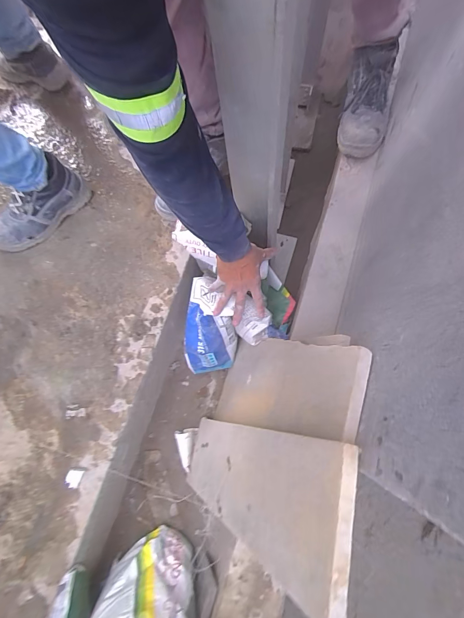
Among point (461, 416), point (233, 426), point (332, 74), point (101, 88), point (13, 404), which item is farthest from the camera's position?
point (332, 74)

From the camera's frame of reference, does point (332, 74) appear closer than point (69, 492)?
No

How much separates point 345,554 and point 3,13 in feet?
4.017

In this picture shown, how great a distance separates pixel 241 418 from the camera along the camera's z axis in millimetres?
671

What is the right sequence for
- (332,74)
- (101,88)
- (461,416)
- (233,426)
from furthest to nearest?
1. (332,74)
2. (233,426)
3. (101,88)
4. (461,416)

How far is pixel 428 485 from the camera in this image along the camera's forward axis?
21.8cm

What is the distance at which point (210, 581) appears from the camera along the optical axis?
68.9cm

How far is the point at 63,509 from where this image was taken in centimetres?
67.4

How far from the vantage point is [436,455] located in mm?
218

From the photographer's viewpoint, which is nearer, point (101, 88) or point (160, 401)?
point (101, 88)

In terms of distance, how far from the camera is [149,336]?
753 mm

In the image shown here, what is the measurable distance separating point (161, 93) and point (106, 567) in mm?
1014

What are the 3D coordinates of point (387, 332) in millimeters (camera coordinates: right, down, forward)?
(186, 28, 374)

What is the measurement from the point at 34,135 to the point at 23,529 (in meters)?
1.037

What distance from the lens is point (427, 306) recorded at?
0.301m

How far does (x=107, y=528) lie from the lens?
0.800m

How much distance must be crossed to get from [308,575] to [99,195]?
932 millimetres

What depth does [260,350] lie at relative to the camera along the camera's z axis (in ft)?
2.358

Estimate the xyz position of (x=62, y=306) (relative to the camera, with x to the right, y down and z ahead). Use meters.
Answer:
(-0.437, -0.006, 0.800)

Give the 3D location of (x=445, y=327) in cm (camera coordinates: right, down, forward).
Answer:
(17.7, 1.6, 25.8)

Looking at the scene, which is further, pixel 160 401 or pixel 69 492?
pixel 160 401

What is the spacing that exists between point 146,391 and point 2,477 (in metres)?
0.360

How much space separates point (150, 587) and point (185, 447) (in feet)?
0.929
